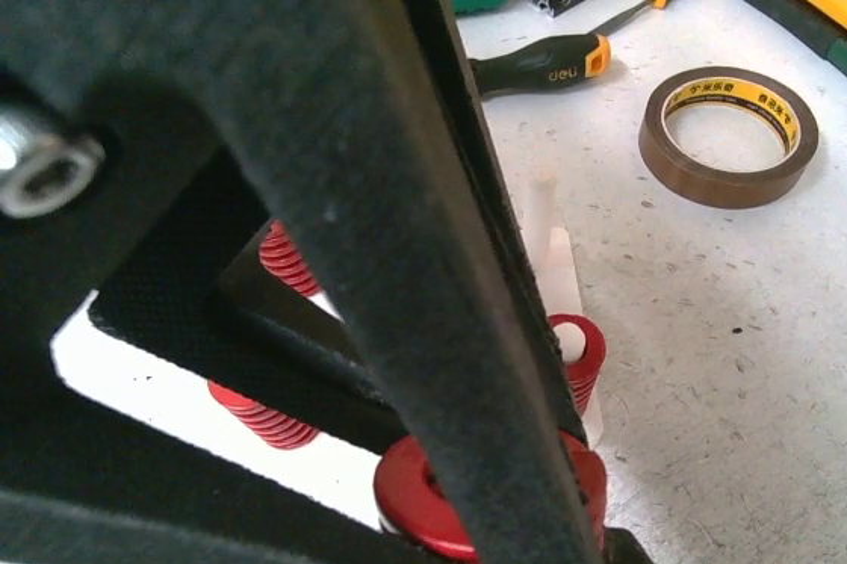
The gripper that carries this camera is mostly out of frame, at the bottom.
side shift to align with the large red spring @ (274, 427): Left 8.6cm
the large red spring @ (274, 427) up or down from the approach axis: Down
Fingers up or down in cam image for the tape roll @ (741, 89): Up
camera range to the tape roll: 36.2cm
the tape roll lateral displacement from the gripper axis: Right 15.6cm
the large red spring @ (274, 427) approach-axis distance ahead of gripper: 12.8cm
